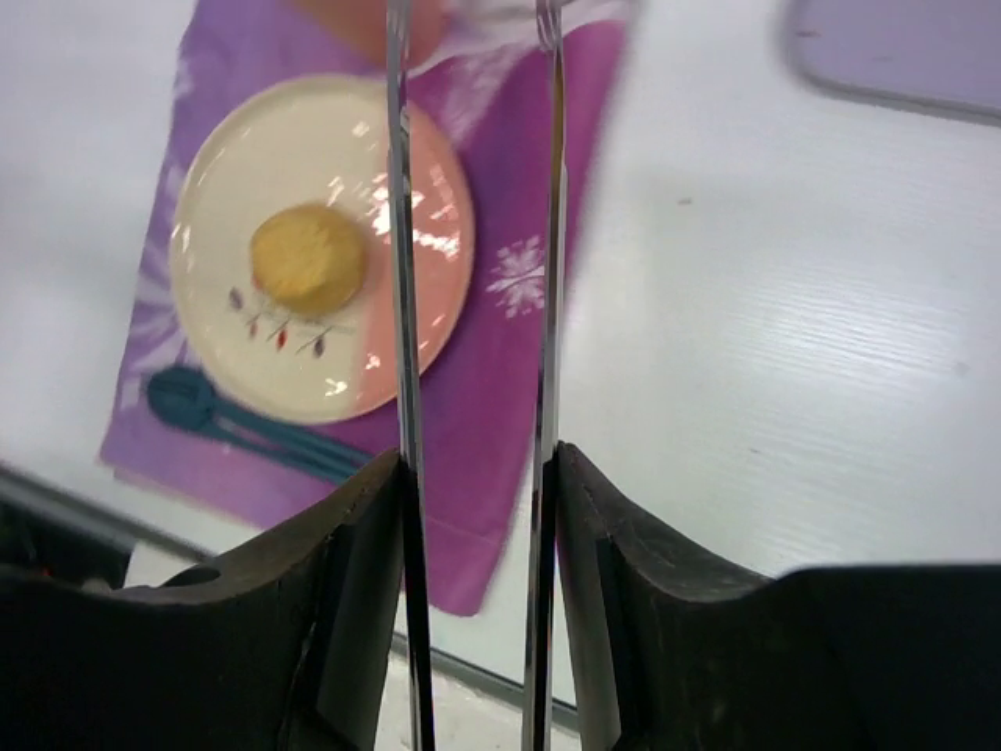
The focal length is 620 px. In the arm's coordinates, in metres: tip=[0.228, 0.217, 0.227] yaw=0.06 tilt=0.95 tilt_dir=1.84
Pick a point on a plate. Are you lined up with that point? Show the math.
Plate: pixel (235, 360)
Spot straight below the gripper: (594, 429)
Gap right in the image ≈ -0.224 m
Gap up in the image ≈ 0.043 m
Image right, in the arm's axes = (cos(yaw), sin(yaw)) = (cos(0.06), sin(0.06)) = (0.998, 0.060)
Image up, in the arm's axes = (-sin(yaw), cos(yaw)) = (-0.060, 0.998)
Move = gap right * image right + gap up * image up = -0.224 * (0.998, 0.060) + 0.043 * (-0.060, 0.998) = (-0.226, 0.029) m
Goal = tip + move = (0.228, 0.217) + (-0.226, 0.029) = (0.002, 0.246) m
Distance to move = sqrt((-0.226)^2 + 0.029^2) = 0.228 m
Lined up (within 0.02 m)? 0.228 >= 0.02, so no
